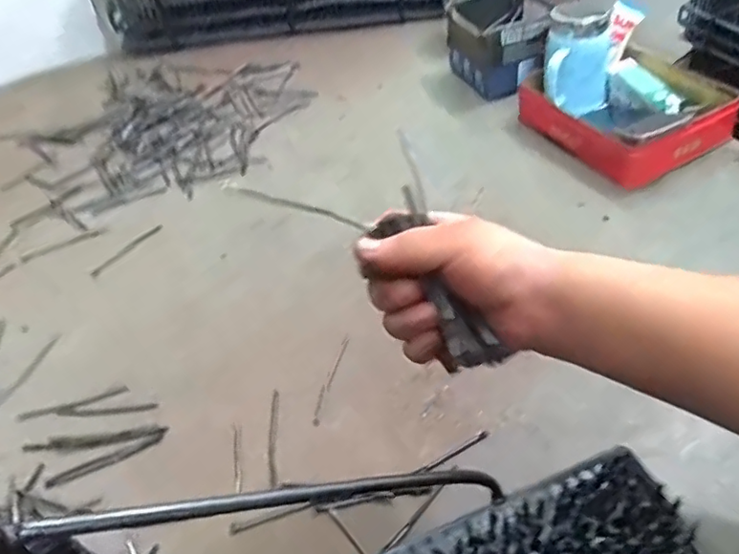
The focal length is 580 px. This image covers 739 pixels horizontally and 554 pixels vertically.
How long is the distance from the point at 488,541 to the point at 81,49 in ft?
6.136

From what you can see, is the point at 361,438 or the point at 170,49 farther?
the point at 170,49

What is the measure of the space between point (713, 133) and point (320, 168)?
1.714 feet

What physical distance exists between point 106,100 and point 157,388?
0.609m

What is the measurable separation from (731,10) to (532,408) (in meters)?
1.086

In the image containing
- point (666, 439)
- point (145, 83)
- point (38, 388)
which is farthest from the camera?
point (145, 83)

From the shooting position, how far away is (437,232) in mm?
326

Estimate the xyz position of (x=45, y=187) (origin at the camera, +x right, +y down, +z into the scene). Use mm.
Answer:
(-432, -121, 886)

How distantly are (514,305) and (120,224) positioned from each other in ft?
2.044

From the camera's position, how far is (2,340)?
0.692m

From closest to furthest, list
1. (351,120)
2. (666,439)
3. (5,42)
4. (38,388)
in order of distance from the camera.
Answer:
(666,439) < (38,388) < (351,120) < (5,42)

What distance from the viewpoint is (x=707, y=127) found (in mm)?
695

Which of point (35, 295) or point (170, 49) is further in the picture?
point (170, 49)

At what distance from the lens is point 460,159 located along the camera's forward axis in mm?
774

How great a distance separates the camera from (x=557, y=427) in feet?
1.571

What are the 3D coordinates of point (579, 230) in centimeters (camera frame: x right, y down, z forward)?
(24.7, -5.4, 65.1)

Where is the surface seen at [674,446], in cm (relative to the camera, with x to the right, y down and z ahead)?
(25.6, 14.2, 45.1)

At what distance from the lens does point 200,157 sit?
88.5 centimetres

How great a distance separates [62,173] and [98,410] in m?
0.442

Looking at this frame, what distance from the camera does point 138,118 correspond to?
0.968 metres

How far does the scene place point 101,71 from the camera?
1095mm

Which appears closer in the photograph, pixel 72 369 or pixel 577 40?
pixel 72 369

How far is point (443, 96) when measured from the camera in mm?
885
